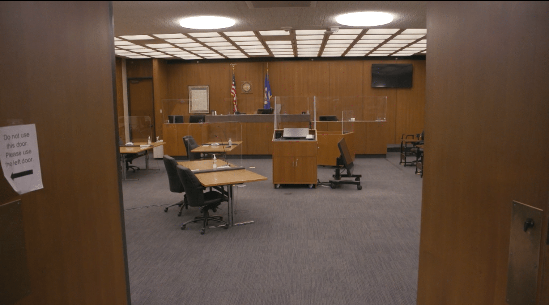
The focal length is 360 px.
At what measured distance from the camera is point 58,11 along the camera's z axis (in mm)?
1325

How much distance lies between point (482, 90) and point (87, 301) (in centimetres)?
182

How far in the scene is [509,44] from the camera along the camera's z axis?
1.23 metres

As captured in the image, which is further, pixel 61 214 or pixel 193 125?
pixel 193 125

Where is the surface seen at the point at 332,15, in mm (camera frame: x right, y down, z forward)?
(819, -1948, 5094)

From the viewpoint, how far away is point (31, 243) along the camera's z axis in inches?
56.1

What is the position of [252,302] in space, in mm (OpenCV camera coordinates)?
(-188, 1279, 3059)

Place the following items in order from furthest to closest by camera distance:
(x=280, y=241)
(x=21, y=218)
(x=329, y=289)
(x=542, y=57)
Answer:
(x=280, y=241), (x=329, y=289), (x=21, y=218), (x=542, y=57)

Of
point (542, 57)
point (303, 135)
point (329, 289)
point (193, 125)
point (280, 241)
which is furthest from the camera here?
point (193, 125)

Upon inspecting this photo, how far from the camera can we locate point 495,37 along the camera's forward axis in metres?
1.26

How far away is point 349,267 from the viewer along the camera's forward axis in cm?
371

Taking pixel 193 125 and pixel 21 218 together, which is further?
pixel 193 125

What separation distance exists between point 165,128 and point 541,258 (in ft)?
35.2

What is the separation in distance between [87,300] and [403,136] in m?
12.2

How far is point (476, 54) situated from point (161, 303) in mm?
2948

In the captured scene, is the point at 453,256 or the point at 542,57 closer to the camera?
the point at 542,57

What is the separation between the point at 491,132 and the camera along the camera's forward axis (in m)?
1.33

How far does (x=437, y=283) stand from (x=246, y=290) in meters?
2.03

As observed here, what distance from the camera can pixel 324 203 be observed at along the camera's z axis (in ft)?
20.2

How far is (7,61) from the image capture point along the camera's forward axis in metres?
1.29

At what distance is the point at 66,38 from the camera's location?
1371 mm

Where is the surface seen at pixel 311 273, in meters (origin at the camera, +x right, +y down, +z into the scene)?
(0.37, 1.21, 3.60)

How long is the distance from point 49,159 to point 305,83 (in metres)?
11.5
